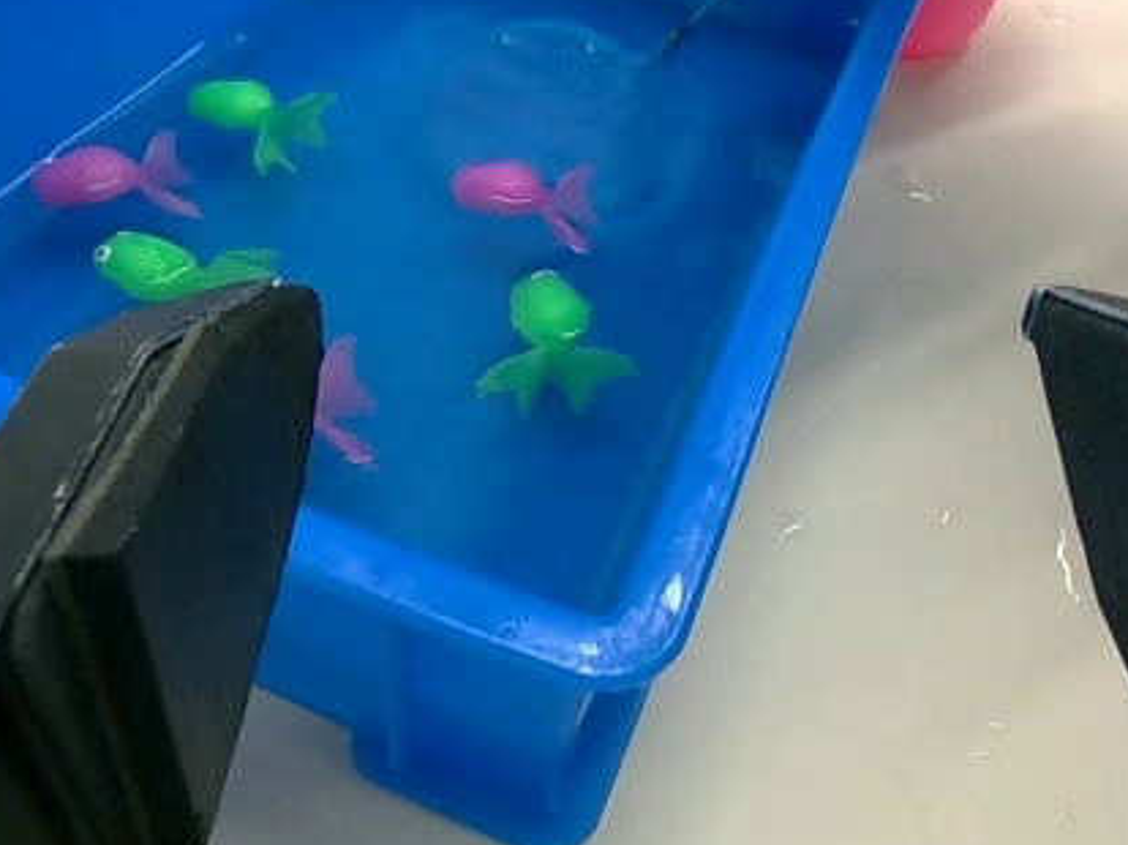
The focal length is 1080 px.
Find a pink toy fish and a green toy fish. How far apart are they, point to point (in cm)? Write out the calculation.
Pink toy fish: at (494, 186), depth ~ 27.9 cm
Green toy fish: at (156, 268), depth ~ 22.4 cm
Difference across the image ~ 7.0 cm
Depth difference = 27.9 - 22.4 = 5.5 cm
Straight-line distance = sqrt(difference across the image**2 + depth difference**2) = sqrt(7.0**2 + 5.5**2) = 8.9 cm
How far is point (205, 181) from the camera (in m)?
0.272
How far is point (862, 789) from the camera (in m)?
0.211
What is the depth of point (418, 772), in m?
0.193
